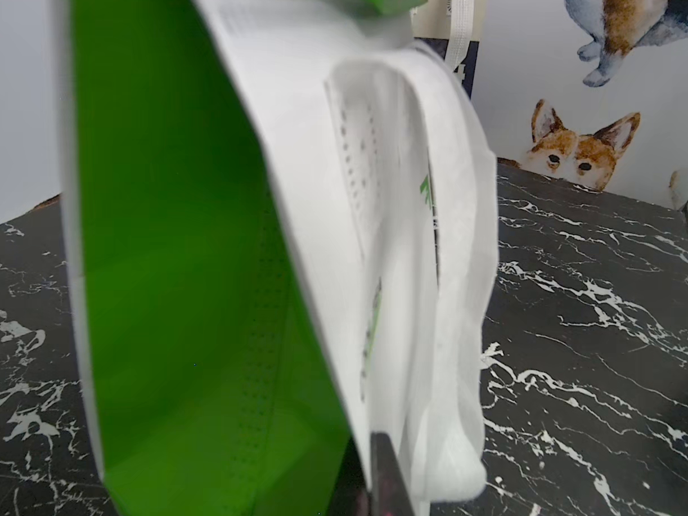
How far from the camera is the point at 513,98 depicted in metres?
0.598

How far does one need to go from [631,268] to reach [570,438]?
0.246m

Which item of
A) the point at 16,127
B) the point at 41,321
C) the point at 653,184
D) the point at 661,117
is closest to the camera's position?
the point at 41,321

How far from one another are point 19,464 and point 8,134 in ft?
1.221

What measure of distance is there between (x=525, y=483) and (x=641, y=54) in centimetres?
54.9

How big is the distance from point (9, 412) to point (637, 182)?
0.768 metres

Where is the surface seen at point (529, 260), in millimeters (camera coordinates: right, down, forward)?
(212, 2, 415)

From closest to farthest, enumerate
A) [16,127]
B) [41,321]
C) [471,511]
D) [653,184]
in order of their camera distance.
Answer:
1. [471,511]
2. [41,321]
3. [16,127]
4. [653,184]

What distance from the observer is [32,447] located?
258 mm

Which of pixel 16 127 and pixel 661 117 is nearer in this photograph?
pixel 16 127

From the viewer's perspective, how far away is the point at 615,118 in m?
0.531

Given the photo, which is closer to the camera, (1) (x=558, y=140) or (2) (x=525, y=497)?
(2) (x=525, y=497)

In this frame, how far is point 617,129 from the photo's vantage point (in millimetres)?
535

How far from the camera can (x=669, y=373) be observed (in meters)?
0.304

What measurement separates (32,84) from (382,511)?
58.1 centimetres

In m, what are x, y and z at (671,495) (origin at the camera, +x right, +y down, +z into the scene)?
(0.214, 0.144, 0.236)

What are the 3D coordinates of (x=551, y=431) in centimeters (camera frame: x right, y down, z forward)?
(15.1, 11.7, 26.7)

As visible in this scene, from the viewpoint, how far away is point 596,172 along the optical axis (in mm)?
580

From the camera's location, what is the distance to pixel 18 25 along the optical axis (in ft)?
1.410

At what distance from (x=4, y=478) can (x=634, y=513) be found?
15.02 inches

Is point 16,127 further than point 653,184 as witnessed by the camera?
No

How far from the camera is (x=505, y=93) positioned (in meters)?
0.601

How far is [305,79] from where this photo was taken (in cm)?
6.2
